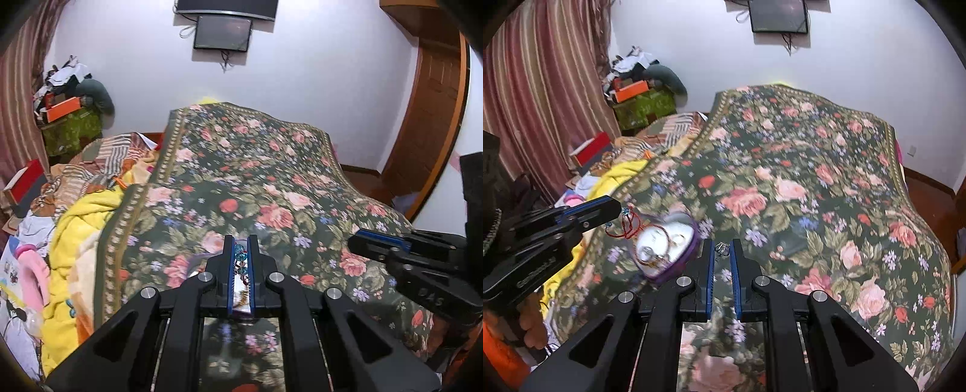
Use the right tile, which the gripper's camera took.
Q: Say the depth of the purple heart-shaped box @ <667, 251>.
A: About 8.8 inches
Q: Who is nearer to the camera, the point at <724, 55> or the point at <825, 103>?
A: The point at <825, 103>
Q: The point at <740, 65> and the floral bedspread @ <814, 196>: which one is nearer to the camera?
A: The floral bedspread @ <814, 196>
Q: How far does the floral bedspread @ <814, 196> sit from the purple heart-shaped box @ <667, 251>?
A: About 9.0 inches
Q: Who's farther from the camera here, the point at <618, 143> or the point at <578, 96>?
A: The point at <578, 96>
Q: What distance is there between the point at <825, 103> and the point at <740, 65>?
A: About 37.5 inches
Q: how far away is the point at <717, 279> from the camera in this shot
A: About 8.5 inches
